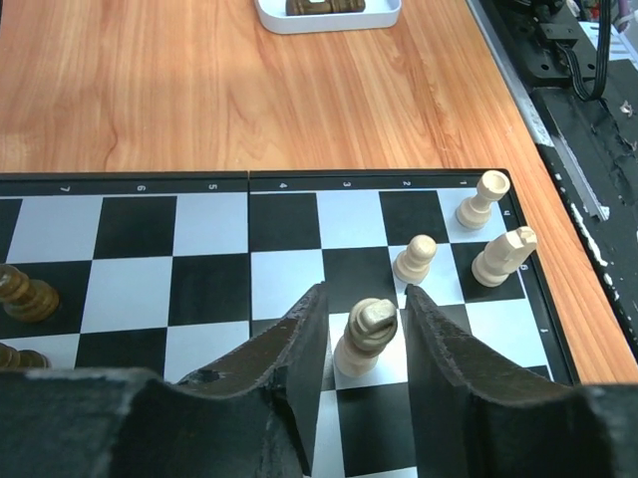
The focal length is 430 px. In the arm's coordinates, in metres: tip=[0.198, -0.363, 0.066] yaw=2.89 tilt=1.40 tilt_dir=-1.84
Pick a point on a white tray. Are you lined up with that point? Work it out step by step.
White tray: at (344, 20)
Spot straight below the gripper: (353, 340)
Offset right in the picture ≈ -0.012 m
Offset up in the picture ≈ 0.220 m
Picture right, in the arm's axes = (cos(yaw), sin(yaw)) = (cos(2.89), sin(2.89)) = (-0.969, 0.249)
Picture up, in the arm's axes = (-sin(yaw), cos(yaw)) = (-0.249, -0.969)
Move = offset right × picture right + offset up × picture up = -0.012 × (-0.969, 0.249) + 0.220 × (-0.249, -0.969) = (-0.043, -0.216) m
Target = tip + move = (0.198, -0.363) + (-0.043, -0.216) = (0.155, -0.579) m
Length of the move = √((-0.043)² + (-0.216)²) = 0.220 m
Lined up (within 0.02 m)? 0.220 ≥ 0.02, so no
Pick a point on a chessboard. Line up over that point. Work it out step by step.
Chessboard: at (179, 258)
Spot straight below the gripper: (353, 340)
Offset right in the picture ≈ -0.077 m
Offset up in the picture ≈ 0.028 m
Picture right, in the arm's axes = (cos(yaw), sin(yaw)) = (cos(2.89), sin(2.89)) = (-0.969, 0.249)
Picture up, in the arm's axes = (-sin(yaw), cos(yaw)) = (-0.249, -0.969)
Move = offset right × picture right + offset up × picture up = -0.077 × (-0.969, 0.249) + 0.028 × (-0.249, -0.969) = (0.068, -0.046) m
Target = tip + move = (0.198, -0.363) + (0.068, -0.046) = (0.266, -0.409) m
Length of the move = √(0.068² + (-0.046)²) = 0.082 m
Lined up already (within 0.02 m)? 0.082 ≥ 0.02, so no
